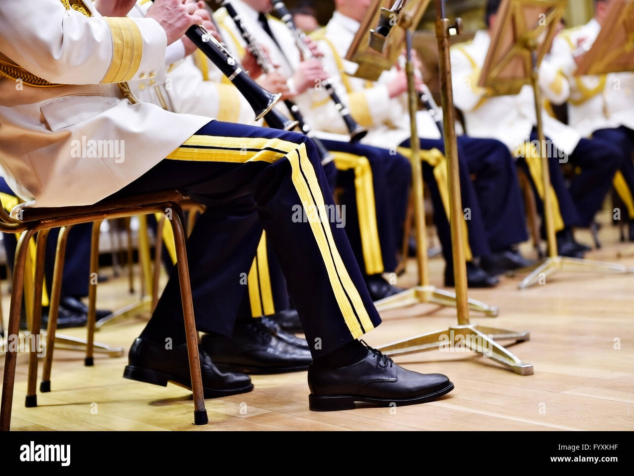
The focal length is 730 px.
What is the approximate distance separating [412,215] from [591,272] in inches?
51.8

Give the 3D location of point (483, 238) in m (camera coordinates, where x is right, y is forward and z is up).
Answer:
(0.71, 3.13, 0.00)

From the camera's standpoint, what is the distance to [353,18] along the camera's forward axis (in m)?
3.30

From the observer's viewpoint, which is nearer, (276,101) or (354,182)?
(276,101)

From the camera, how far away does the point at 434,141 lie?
317 cm

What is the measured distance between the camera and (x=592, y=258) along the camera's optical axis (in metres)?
3.78

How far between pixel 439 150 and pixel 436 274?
2.99 feet

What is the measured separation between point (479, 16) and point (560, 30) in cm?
344

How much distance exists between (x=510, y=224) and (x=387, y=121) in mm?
747

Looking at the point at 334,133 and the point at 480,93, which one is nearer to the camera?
the point at 334,133

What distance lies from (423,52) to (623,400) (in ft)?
8.61

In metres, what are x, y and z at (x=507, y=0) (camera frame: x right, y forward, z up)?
(0.70, 2.68, 0.87)

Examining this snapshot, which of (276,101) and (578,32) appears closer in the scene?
(276,101)

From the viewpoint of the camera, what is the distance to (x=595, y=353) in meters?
1.78

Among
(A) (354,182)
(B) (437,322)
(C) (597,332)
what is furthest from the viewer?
(A) (354,182)

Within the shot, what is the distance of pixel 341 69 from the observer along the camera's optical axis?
3.24 meters

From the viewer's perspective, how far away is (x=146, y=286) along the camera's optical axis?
134 inches

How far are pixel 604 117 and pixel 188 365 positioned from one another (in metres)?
3.59

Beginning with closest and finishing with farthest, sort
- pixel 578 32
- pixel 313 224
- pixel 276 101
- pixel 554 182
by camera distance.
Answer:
pixel 313 224 < pixel 276 101 < pixel 554 182 < pixel 578 32

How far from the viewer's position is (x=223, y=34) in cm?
265

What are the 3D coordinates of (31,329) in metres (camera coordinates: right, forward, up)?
(-0.67, 1.71, -0.21)

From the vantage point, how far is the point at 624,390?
1.43m

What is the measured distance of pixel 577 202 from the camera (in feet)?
13.4
